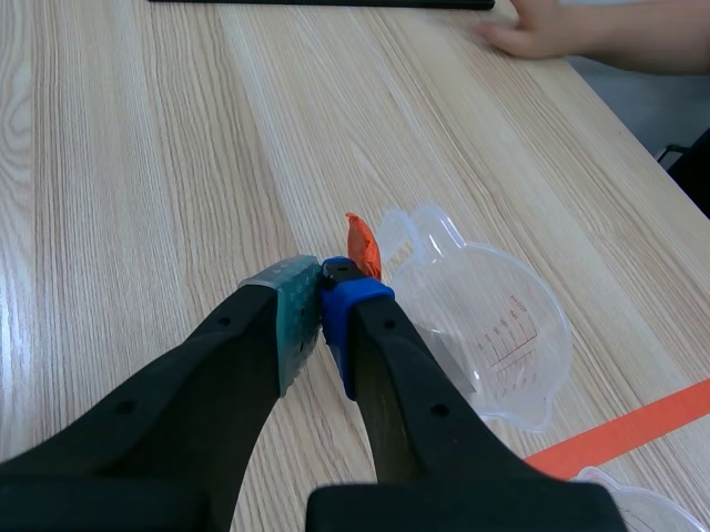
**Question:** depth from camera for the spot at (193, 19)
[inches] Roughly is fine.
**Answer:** 17

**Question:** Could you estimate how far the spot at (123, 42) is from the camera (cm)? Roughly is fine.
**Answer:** 40

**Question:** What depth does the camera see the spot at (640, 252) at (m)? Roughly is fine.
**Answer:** 0.38

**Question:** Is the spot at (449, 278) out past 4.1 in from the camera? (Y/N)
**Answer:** Y

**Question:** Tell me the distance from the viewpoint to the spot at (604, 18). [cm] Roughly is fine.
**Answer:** 49

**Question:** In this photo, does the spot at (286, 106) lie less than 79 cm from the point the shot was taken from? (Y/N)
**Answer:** Y

